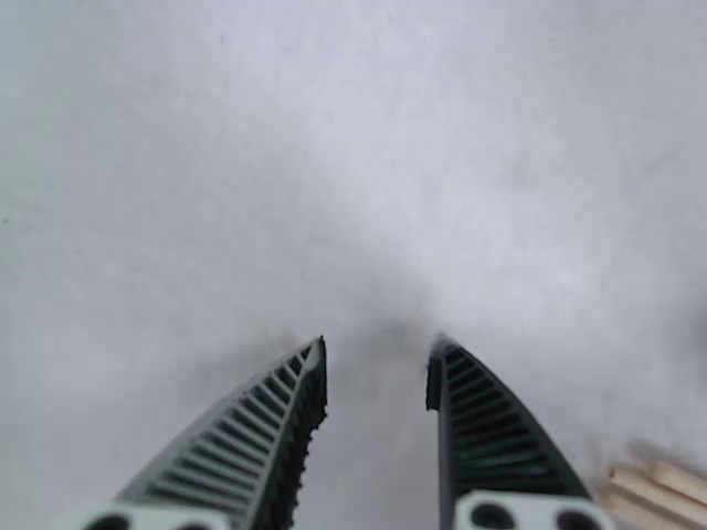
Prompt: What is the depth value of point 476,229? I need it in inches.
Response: Somewhere near 4in.

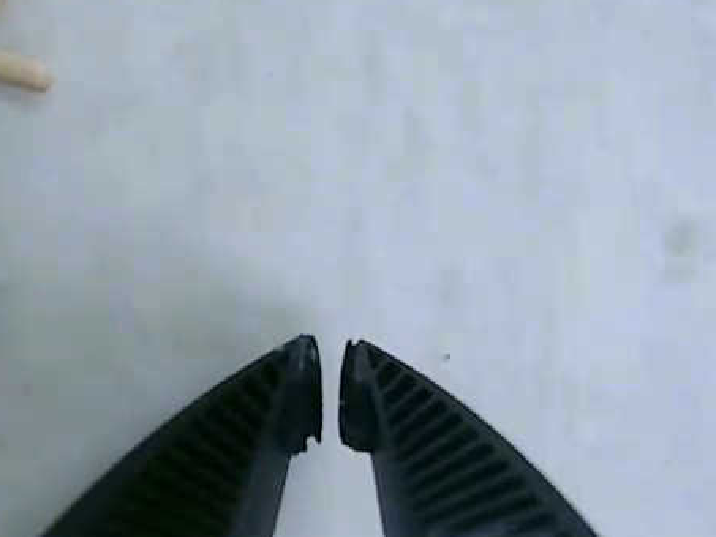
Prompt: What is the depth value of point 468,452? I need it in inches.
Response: Somewhere near 4in.

